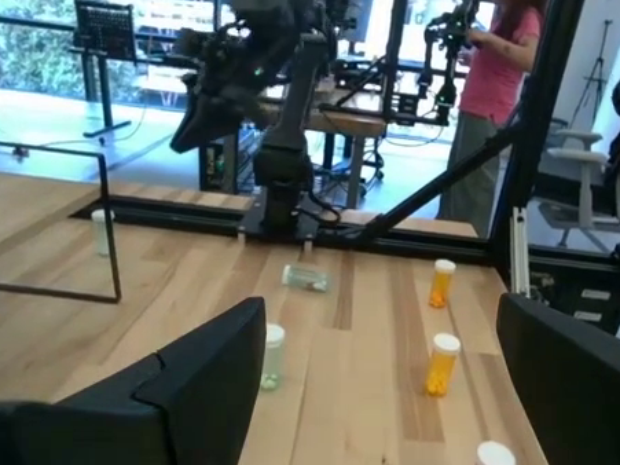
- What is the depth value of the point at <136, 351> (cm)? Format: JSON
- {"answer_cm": 47.3}
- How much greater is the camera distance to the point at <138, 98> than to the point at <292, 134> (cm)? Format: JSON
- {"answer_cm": 373.5}
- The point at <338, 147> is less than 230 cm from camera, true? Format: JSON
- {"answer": false}
